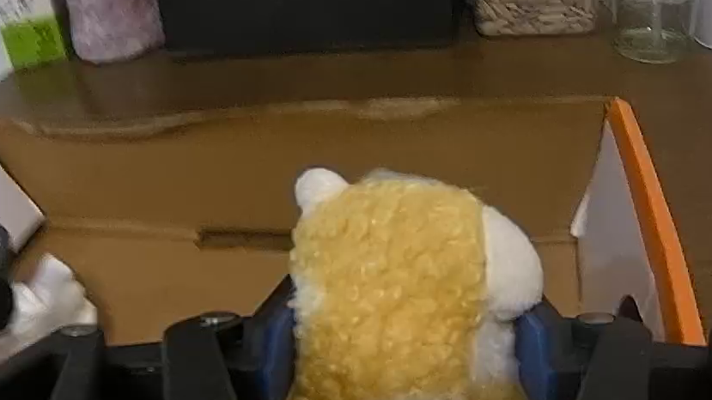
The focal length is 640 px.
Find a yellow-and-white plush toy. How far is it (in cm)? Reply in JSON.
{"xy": [413, 279], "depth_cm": 11.3}
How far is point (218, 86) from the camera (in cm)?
46.9
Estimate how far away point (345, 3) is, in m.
0.480
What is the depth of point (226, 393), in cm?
7.3
